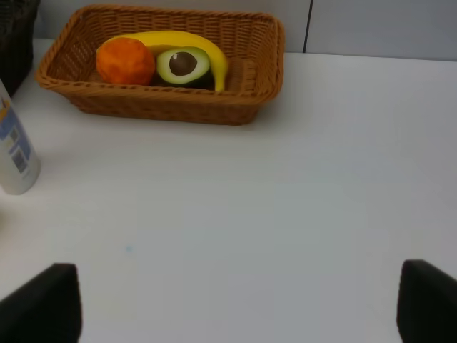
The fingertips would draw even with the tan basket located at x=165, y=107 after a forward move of 42.4 centimeters.
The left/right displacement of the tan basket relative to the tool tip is 8.0 centimeters to the left.
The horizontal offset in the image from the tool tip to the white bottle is 22.5 centimeters to the left.
